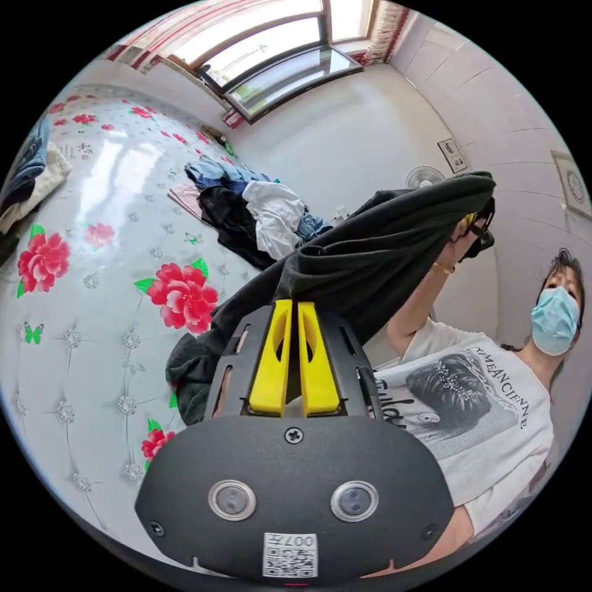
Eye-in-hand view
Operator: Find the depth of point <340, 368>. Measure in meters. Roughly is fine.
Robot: 0.08 m
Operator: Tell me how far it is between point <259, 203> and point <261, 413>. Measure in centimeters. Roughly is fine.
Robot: 102 cm
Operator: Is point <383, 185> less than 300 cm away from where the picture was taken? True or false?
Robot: True
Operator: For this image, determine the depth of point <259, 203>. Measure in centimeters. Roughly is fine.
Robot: 87 cm
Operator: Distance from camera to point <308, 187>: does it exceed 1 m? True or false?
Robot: True
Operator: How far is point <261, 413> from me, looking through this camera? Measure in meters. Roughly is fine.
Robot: 0.06 m
